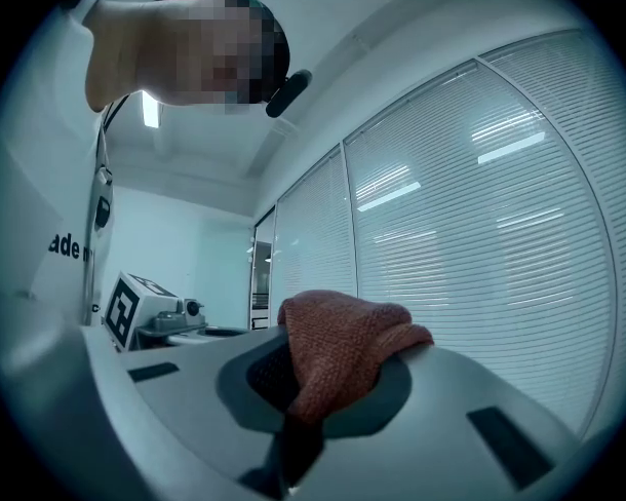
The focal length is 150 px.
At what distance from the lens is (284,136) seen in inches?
71.07

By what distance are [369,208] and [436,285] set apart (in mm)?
475

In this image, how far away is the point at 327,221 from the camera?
99.6 centimetres

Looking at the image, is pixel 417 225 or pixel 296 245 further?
pixel 296 245

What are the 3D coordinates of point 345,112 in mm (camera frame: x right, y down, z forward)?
(237, -1052, 926)

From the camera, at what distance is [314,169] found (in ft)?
3.886

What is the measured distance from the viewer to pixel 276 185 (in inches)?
69.71

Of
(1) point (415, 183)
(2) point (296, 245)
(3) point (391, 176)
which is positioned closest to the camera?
(1) point (415, 183)

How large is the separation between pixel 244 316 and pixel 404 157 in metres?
2.535

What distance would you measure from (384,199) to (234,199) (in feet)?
7.535

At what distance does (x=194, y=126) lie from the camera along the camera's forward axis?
149.4 cm

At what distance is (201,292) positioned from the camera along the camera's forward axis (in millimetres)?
1847

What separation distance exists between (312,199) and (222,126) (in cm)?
182.4

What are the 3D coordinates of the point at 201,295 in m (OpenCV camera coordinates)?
(-1.531, 0.615, 1.843)

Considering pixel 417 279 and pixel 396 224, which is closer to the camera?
pixel 417 279

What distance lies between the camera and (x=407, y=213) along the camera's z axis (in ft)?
1.935

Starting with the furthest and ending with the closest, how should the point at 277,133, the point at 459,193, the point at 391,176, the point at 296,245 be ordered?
the point at 277,133, the point at 296,245, the point at 391,176, the point at 459,193

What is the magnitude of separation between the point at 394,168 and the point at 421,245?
401 millimetres

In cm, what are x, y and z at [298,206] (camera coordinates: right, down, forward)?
(-13.3, -38.5, 133.3)

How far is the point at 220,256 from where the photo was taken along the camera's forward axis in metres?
2.050

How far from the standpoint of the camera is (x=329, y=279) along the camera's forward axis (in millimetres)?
917

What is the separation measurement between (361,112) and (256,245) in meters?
2.140
